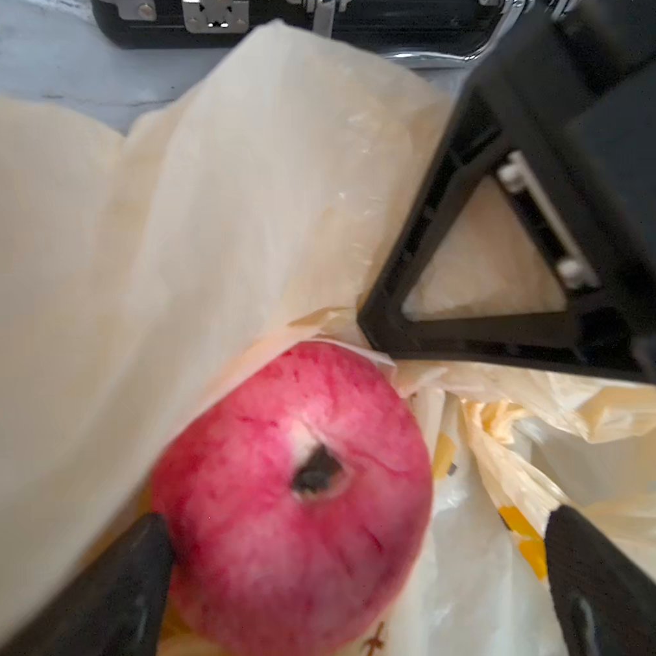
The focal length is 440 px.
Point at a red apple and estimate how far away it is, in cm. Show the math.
Pixel: (293, 499)
Endpoints: (216, 403), (376, 621)
Size in the image = sqrt((376 - 216)**2 + (621 - 403)**2) = 270 px
Physical size ~ 5.8 cm
Depth = focal length * physical size / size in the image = 440 * 5.8 / 270 = 9.5 cm
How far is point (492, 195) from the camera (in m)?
0.08
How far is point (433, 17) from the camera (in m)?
0.23
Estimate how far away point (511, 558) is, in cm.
15.7
